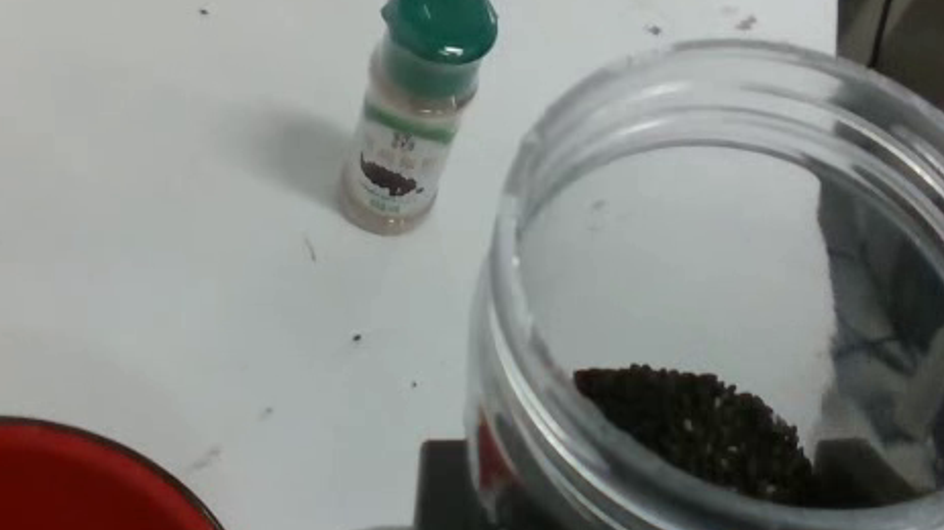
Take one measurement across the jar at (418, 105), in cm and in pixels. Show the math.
Real size ≈ 3.3 cm
Opposite edges: (369, 87), (459, 121)
Size in pixels = sqrt((459 - 369)^2 + (121 - 87)^2) = 96 px
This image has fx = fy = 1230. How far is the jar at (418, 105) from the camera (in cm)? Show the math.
Distance from the camera = focal length * real size / size in pixels = 1230 * 3.3 / 96 = 42.3 cm
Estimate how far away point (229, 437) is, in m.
0.426
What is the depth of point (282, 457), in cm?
42.6
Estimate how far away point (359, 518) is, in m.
0.421
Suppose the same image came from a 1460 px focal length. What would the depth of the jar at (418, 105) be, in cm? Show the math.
Distance from the camera = focal length * real size / size in pixels = 1460 * 3.3 / 96 = 50.2 cm
